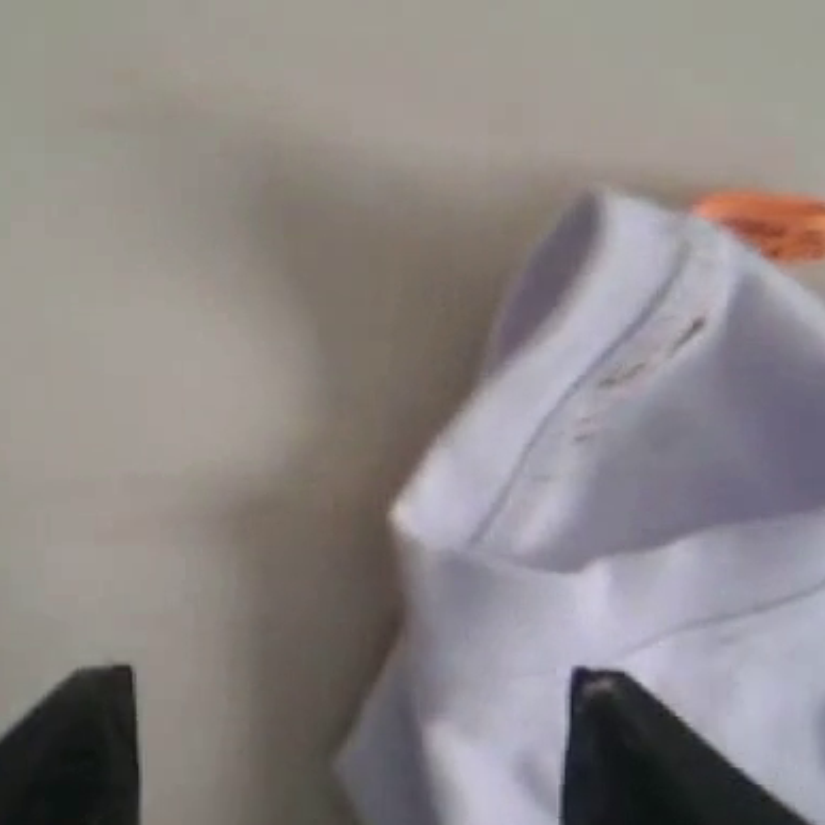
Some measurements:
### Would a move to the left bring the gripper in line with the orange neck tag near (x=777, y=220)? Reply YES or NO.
NO

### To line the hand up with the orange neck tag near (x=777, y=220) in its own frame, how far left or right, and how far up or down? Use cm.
8.0 cm to the right, then 4.5 cm up

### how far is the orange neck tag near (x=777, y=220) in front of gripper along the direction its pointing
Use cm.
10.4 cm

